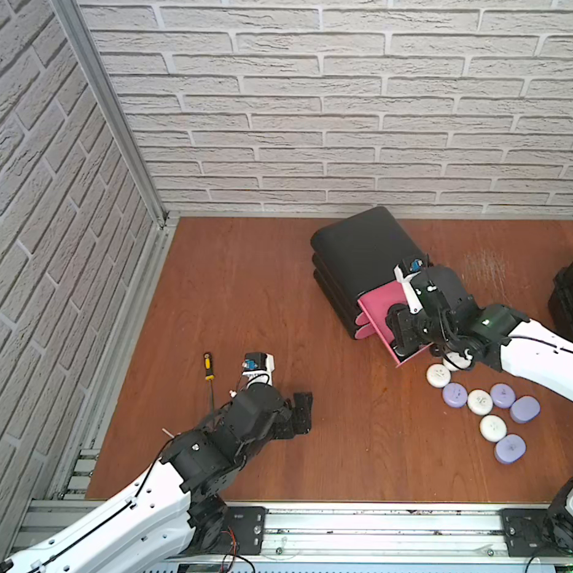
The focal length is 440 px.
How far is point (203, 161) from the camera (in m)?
1.133
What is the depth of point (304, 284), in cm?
109.0
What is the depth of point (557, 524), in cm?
66.3
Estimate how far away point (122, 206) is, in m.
1.080
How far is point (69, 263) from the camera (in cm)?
86.9
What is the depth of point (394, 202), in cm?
123.5
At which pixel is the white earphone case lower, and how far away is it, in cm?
(492, 428), 85.3 cm
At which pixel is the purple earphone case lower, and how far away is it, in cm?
(510, 448), 82.6 cm
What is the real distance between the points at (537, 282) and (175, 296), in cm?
88.3
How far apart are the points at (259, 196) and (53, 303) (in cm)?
56.0
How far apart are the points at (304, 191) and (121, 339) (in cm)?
57.9
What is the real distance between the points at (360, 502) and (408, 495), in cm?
8.7
